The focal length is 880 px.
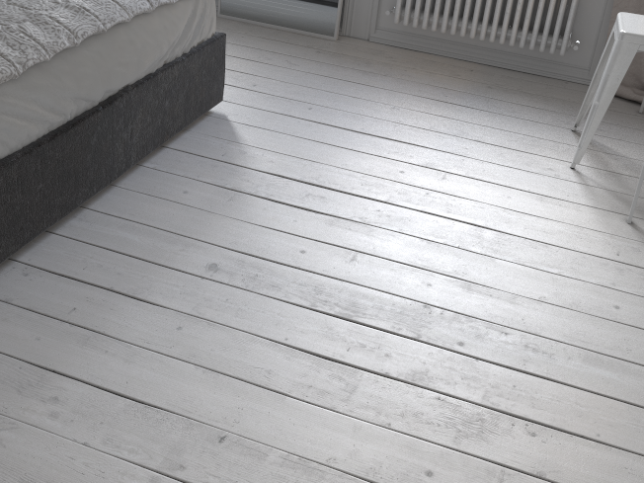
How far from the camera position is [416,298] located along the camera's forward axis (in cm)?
247

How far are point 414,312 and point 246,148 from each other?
3.60ft

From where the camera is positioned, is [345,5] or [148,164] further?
[345,5]

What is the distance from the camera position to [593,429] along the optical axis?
2078 millimetres

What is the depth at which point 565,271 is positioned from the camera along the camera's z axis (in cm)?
268

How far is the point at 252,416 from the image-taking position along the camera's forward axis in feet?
6.55

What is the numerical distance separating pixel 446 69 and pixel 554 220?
146 cm

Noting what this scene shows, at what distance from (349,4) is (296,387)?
2.80 meters

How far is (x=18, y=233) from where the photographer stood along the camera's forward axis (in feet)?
7.81

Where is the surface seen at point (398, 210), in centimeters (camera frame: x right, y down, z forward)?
(25, -10, 291)

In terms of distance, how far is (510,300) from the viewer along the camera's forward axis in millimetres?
2510

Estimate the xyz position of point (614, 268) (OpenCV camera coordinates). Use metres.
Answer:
(0.90, 0.08, 2.73)

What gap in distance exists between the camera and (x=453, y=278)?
2.59 m

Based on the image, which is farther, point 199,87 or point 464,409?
point 199,87

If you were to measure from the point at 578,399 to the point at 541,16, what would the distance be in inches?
95.1

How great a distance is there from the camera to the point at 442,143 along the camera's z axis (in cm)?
342

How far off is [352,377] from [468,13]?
252 cm

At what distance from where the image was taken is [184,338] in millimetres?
2214

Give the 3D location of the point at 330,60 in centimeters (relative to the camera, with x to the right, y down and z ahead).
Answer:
(4, -86, 415)

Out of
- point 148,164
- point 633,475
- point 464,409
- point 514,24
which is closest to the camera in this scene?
point 633,475

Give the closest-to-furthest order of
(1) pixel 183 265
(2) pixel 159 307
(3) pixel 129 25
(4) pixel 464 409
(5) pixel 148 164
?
(4) pixel 464 409, (2) pixel 159 307, (1) pixel 183 265, (3) pixel 129 25, (5) pixel 148 164

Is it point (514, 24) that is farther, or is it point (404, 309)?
point (514, 24)

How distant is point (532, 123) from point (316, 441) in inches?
85.6
